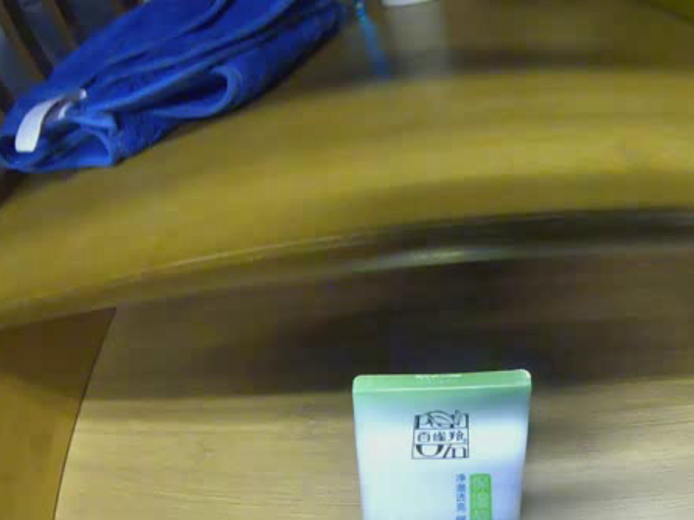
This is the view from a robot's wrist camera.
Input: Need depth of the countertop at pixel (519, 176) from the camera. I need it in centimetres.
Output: Estimated at 12.2 centimetres.
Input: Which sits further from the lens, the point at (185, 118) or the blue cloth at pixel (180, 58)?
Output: The point at (185, 118) is the more distant one.
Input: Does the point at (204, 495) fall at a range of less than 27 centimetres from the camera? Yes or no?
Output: yes
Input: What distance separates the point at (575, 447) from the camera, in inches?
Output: Depth: 7.1 inches.
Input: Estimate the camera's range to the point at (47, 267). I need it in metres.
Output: Roughly 0.168 metres.
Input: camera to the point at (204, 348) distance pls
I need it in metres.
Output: That's 0.289 metres.
